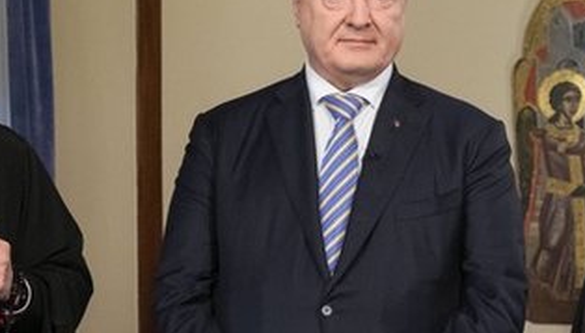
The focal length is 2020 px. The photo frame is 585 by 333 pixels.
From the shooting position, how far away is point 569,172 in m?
7.85

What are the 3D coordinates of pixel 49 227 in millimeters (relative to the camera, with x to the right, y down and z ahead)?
(-530, 134, 4415)

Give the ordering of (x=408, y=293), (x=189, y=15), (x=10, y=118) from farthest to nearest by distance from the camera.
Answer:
1. (x=189, y=15)
2. (x=10, y=118)
3. (x=408, y=293)

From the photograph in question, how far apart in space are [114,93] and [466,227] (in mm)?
3738

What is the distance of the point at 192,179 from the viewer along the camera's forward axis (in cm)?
424

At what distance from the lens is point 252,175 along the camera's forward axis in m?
4.19

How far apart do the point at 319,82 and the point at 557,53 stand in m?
3.77

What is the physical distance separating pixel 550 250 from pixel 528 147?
41 cm

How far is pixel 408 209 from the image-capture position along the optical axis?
406 cm

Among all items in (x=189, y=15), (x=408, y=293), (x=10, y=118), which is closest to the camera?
(x=408, y=293)

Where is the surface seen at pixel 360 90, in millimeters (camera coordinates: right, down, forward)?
(141, -159, 4194)

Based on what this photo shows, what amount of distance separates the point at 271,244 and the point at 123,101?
3.69m

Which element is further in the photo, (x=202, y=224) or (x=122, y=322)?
(x=122, y=322)

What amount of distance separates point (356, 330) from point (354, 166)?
1.21 feet

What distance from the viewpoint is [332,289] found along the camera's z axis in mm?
4007

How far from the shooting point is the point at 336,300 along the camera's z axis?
13.1ft

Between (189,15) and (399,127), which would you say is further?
(189,15)

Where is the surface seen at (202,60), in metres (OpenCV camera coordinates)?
(-0.35, -0.42, 7.95)

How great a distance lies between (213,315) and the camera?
4.15 meters

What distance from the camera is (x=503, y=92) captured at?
7.93m

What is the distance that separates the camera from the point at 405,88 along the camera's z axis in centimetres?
423

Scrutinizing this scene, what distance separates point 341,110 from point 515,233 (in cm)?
44

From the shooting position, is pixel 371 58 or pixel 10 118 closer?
pixel 371 58
